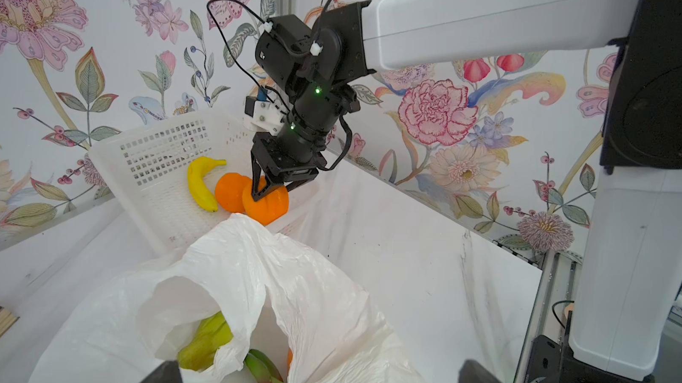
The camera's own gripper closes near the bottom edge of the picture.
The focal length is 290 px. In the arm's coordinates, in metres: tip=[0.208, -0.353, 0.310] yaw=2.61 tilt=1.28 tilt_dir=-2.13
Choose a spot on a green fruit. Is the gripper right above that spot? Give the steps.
Green fruit: pixel (195, 357)
Going straight down, the gripper lands: below the picture
Offset right in the picture ≈ -0.116 m
Offset up in the picture ≈ 0.099 m
Picture right, in the arm's axes = (cos(yaw), sin(yaw)) = (cos(2.61), sin(2.61)) = (-0.862, 0.507)
Picture up, in the arm's axes = (-sin(yaw), cos(yaw)) = (-0.507, -0.862)
Move = offset right × picture right + offset up × picture up = -0.116 × (-0.862, 0.507) + 0.099 × (-0.507, -0.862) = (0.050, -0.144) m
Target = tip + move = (0.208, -0.353) + (0.050, -0.144) = (0.258, -0.497) m
Length of the move = √(0.050² + (-0.144)²) = 0.152 m
Lined up (within 0.02 m)? 0.152 ≥ 0.02, so no
